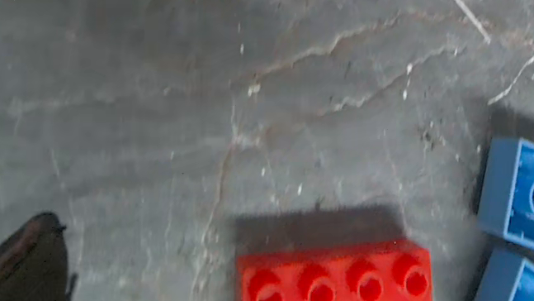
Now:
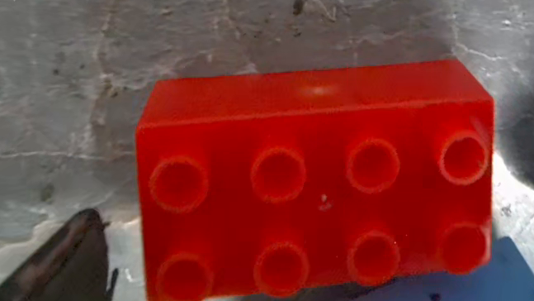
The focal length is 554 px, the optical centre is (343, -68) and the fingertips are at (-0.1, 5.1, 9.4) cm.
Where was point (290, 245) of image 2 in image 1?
out of view
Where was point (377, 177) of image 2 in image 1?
[372, 296]
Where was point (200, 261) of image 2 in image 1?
out of view
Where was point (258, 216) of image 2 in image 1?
out of view
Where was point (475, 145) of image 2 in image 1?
[421, 276]
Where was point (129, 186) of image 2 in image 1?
out of view
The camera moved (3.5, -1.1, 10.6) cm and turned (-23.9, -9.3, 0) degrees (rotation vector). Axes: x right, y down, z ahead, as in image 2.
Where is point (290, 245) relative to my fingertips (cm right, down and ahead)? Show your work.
Same point in image 1: out of view, so can't triangulate
Depth ≈ 9.4 cm
Right of the camera ≈ -0.9 cm
Down from the camera ≈ 5.0 cm
Offset = (right, down, depth) − fingertips = (-0.9, 5.0, 9.4) − (-0.1, 5.1, 9.4) = (-0.8, -0.1, 0.0) cm
Between the fingers? yes
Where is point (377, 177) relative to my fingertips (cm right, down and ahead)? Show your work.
Same point in image 1: (372, 296)
Lens distortion: small, but non-square pixels can throw off triangulation
Depth ≈ 9.6 cm
Right of the camera ≈ 0.6 cm
Down from the camera ≈ 4.0 cm
Offset = (right, down, depth) − fingertips = (0.6, 4.0, 9.6) − (-0.1, 5.1, 9.4) = (0.7, -1.1, 0.2) cm
Between the fingers? maybe
